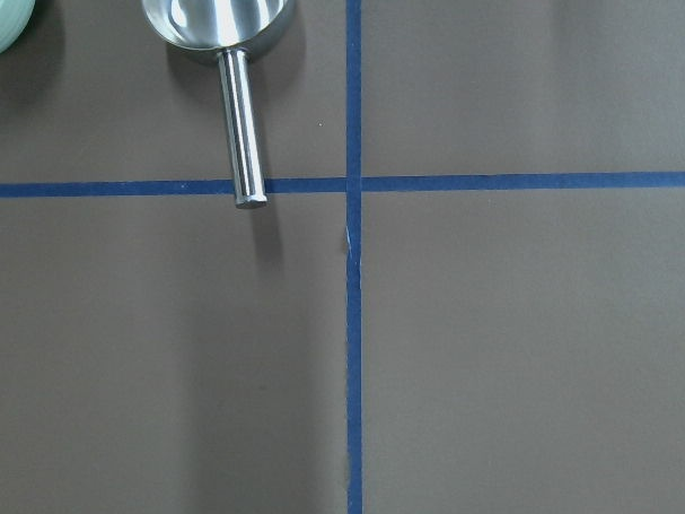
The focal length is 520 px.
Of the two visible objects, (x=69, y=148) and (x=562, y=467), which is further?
(x=69, y=148)

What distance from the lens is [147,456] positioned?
14.33 inches

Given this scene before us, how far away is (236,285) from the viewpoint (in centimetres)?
35.9

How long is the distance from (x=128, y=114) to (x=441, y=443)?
1.020 feet

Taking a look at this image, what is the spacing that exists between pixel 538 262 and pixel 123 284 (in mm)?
283

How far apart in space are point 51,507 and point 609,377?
394mm

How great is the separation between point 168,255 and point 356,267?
0.427 ft

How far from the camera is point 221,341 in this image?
36.0cm

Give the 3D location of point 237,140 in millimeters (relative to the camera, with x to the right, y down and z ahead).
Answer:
(-62, -68, 306)

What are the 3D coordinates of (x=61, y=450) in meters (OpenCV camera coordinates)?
(-0.198, 0.136, 0.368)

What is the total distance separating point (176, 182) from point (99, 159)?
0.058 meters

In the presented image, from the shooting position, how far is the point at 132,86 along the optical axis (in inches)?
14.30

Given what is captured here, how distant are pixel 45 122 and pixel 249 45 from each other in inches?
6.53

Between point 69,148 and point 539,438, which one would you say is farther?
point 69,148

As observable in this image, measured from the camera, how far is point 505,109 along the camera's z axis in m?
0.345

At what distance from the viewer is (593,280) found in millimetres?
341

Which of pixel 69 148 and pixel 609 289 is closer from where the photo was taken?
pixel 609 289

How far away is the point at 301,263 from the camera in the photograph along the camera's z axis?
355 millimetres

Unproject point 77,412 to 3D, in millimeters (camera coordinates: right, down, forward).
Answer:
(-186, 109, 368)

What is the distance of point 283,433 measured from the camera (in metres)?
0.357

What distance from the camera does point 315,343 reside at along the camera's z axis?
1.165ft
